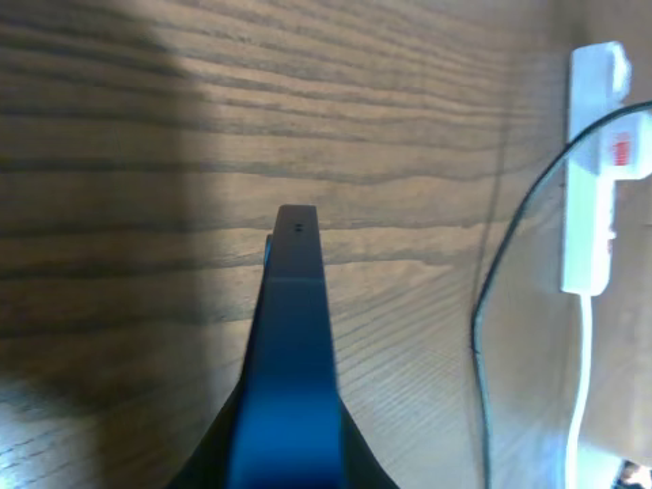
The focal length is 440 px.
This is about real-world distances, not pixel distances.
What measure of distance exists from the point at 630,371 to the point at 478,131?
67.2 centimetres

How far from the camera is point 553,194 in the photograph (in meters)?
0.37

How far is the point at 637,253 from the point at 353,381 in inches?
26.32

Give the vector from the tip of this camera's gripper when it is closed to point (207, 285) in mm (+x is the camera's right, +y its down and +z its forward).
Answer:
(-27, -21, 37)

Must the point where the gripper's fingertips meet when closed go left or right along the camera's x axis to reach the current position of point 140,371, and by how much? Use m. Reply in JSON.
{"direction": "left", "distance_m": 0.042}

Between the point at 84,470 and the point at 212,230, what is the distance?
7.3cm

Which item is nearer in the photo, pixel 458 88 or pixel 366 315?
pixel 366 315

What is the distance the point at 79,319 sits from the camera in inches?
4.11

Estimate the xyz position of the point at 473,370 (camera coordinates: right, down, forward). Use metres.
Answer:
(0.092, 0.079, 0.286)

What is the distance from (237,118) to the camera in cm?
13.5

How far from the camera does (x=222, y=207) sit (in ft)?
0.44

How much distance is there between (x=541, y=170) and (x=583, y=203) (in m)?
0.07

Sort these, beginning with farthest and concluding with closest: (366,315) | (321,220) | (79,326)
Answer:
(366,315) → (321,220) → (79,326)

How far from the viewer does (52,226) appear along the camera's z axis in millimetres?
98

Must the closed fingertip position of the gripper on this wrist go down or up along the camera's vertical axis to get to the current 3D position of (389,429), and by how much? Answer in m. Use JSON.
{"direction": "down", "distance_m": 0.057}

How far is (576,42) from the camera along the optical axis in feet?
1.26

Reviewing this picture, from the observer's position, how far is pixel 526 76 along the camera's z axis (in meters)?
0.31

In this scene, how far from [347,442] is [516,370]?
320 mm

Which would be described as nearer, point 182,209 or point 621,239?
point 182,209

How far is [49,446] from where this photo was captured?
4.00 inches

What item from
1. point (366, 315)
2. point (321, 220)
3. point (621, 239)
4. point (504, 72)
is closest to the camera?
point (321, 220)

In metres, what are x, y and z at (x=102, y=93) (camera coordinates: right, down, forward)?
(-0.055, -0.037, 0.104)

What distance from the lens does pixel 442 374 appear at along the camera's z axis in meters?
0.25

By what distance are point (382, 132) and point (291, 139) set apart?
0.178ft

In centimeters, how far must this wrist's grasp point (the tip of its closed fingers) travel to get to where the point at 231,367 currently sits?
5.2

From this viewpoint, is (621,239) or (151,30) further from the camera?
(621,239)

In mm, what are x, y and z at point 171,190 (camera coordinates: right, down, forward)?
(-43, -15, 121)
